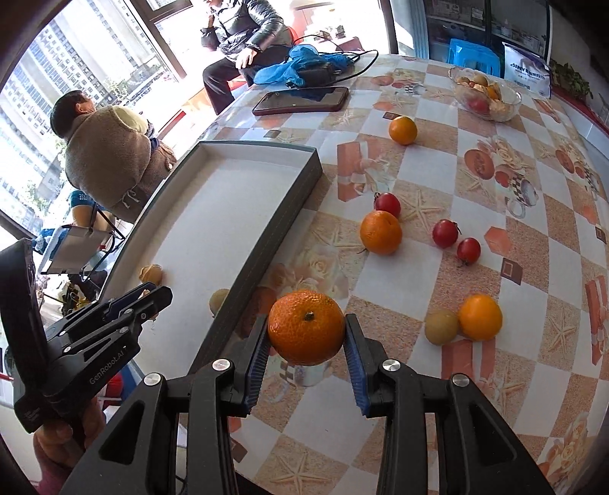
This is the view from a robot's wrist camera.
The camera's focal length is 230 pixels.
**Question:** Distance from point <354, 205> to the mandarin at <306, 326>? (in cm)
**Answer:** 15.5 centimetres

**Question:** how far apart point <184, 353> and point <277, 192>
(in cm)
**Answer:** 19.9 centimetres

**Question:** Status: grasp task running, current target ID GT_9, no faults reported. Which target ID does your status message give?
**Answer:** Target ID GT_9

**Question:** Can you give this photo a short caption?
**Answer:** A black gripper holds an orange fruit above a patterned tablecloth scattered with more fruit.

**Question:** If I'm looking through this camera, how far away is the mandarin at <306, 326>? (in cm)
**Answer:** 9.5 centimetres

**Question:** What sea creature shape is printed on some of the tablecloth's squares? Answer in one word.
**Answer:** Starfish

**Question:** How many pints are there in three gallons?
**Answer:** There are 24 pints in three gallons.

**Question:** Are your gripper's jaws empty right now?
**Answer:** No, they are holding an orange fruit.

